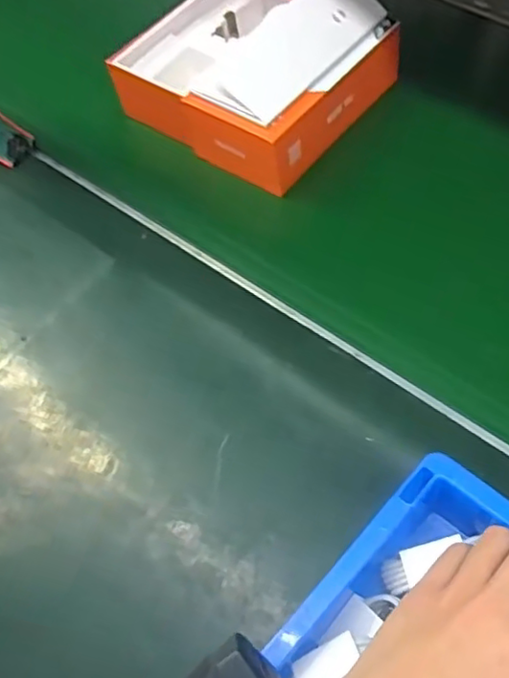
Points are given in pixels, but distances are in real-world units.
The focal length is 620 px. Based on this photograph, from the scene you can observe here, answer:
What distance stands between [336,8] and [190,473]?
0.421 meters

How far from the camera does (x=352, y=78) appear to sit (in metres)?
0.576

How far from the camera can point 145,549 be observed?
1.318 ft

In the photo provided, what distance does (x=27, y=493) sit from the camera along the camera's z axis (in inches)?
17.06

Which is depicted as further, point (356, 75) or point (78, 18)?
point (78, 18)

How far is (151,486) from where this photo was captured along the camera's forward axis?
42.6 cm

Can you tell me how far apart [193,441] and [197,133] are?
285 millimetres

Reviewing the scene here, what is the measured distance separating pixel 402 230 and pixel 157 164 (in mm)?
281

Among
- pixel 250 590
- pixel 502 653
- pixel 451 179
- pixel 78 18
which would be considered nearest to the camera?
pixel 502 653

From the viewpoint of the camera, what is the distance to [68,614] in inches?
15.15

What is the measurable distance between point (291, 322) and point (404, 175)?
193 mm

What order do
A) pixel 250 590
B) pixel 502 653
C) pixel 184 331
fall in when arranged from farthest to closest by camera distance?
pixel 184 331 → pixel 250 590 → pixel 502 653

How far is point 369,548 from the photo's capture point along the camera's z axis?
30.8cm

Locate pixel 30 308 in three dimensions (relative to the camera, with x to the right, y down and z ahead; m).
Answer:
(-0.173, -0.017, 0.535)

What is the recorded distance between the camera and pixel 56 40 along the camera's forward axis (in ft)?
2.653

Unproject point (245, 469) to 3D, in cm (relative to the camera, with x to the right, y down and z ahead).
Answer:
(-0.4, 9.2, 41.6)

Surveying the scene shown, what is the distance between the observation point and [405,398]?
0.424 meters

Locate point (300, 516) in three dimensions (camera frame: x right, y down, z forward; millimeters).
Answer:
(31, 118, 389)

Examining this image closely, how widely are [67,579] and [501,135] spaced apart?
1.738 ft

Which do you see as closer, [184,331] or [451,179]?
[184,331]

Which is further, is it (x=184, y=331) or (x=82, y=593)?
(x=184, y=331)

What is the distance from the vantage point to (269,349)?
47.0cm

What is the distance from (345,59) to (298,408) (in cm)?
31.8
